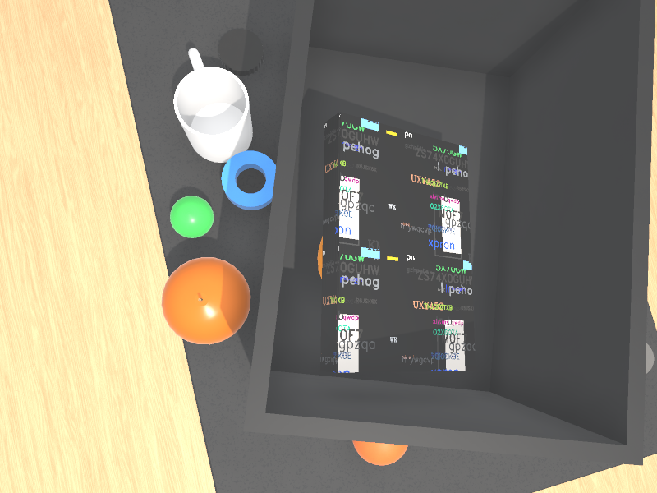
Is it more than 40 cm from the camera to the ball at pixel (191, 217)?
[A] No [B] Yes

[B]

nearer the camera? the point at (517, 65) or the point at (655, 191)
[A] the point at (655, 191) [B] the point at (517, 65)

[B]

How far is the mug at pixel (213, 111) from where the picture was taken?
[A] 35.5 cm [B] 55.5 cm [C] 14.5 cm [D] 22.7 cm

[B]

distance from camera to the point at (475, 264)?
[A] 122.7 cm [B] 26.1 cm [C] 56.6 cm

[C]

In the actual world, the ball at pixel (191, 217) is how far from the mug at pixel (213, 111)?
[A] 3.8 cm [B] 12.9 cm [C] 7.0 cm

[B]

